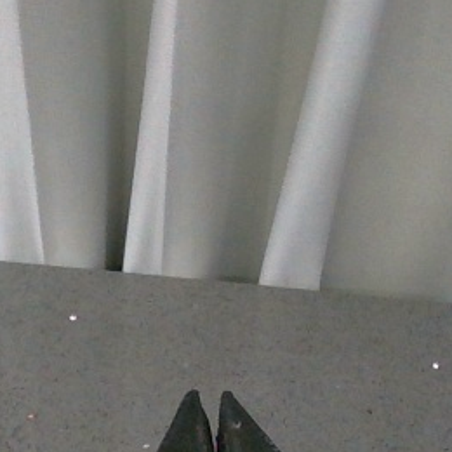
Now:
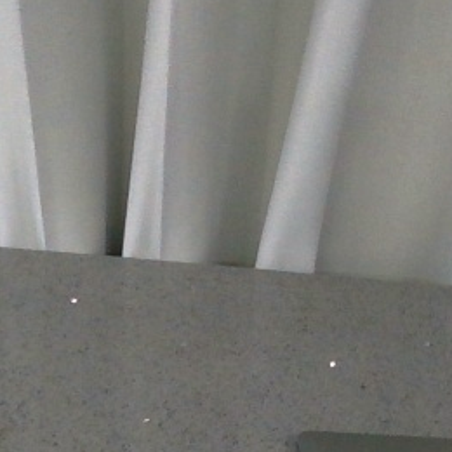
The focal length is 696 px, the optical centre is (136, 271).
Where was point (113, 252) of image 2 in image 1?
[114, 267]
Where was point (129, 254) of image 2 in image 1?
[130, 269]
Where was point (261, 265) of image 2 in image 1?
[265, 280]
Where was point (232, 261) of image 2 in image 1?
[235, 277]
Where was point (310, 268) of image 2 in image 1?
[315, 284]
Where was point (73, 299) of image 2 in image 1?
[72, 316]
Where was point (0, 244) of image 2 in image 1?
out of view
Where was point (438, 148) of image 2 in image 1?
[448, 163]
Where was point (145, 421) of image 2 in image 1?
[145, 447]
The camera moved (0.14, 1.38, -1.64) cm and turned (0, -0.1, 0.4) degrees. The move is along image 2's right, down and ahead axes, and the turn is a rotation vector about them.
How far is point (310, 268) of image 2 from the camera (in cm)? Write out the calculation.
Same point in image 1: (315, 284)
Lens distortion: small
Corrected for the turn = (315, 284) rotated by (0, 0.1, -0.4) degrees = (316, 283)
Parallax in y = 283 - 268 = 15 px
Pixels from centre = 283 - 271 = 12 px
Depth = (focal length * move down - pixels from centre * move ahead) / parallax = (696 * 1.38 - 12 * (-1.64)) / 15 = (960.48 - (-19.68)) / 15 = 980.16 / 15 = 65.3 cm
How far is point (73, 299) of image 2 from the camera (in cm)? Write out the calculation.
Same point in image 1: (72, 316)
Lens distortion: small
Corrected for the turn = (72, 316) rotated by (0, 0.1, -0.4) degrees = (74, 316)
Parallax in y = 316 - 299 = 17 px
Pixels from centre = 316 - 271 = 45 px
Depth = (focal length * move down - pixels from centre * move ahead) / parallax = (696 * 1.38 - 45 * (-1.64)) / 17 = (960.48 - (-73.8)) / 17 = 1034.28 / 17 = 60.8 cm
